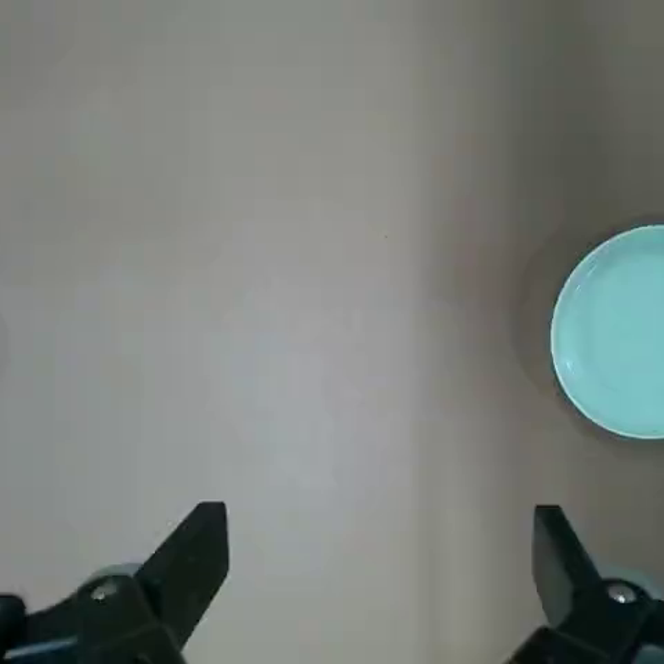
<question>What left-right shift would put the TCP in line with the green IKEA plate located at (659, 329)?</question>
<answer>right: 238mm</answer>
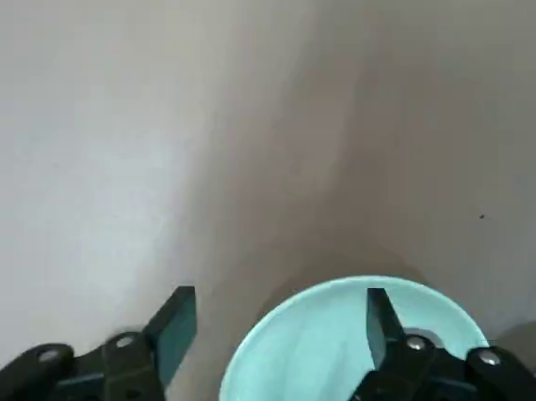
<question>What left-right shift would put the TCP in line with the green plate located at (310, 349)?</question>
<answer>right: 13mm</answer>
